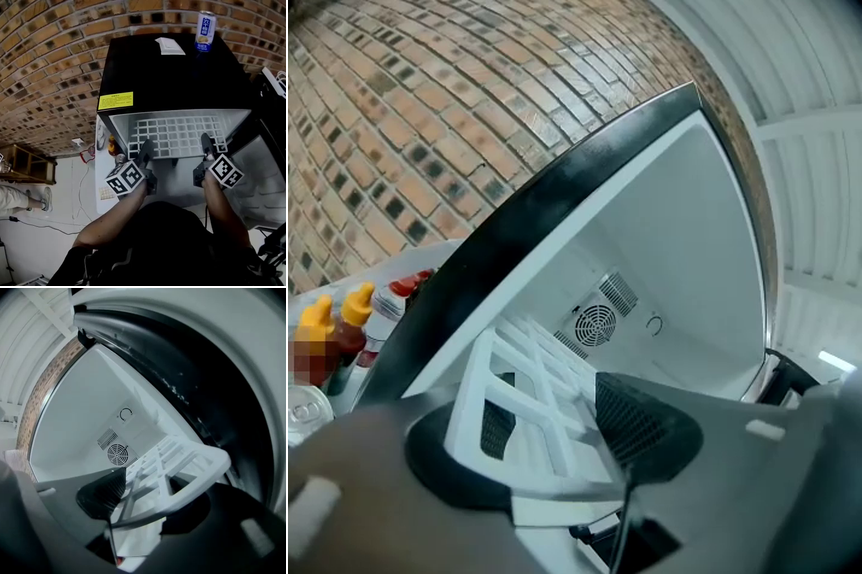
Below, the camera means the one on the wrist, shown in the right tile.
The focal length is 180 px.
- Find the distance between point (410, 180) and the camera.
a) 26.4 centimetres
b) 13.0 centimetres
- a
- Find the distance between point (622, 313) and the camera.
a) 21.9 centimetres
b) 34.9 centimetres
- b
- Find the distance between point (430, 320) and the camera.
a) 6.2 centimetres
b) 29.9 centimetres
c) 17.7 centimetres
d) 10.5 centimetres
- a
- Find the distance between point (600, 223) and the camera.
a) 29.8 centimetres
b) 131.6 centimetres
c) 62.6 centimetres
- a
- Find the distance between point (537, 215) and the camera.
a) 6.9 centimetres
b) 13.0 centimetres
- a
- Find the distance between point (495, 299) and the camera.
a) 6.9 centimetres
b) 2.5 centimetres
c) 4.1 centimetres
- a
